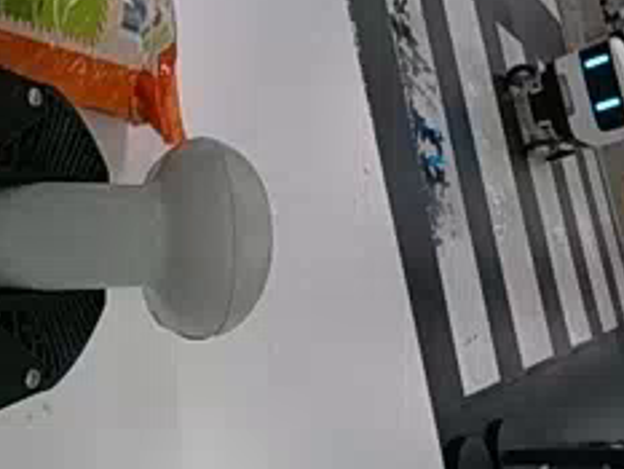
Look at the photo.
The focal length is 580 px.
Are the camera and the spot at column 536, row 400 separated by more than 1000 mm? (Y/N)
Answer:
Y.
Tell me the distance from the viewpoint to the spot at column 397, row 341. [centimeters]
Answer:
54.2 cm or so.
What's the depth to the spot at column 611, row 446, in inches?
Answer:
The spot at column 611, row 446 sits about 152.1 in away.
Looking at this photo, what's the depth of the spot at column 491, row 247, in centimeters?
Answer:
Roughly 296.6 cm.
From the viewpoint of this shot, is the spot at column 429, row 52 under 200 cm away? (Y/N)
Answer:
N.
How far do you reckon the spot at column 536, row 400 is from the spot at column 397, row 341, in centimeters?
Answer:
279.3 cm
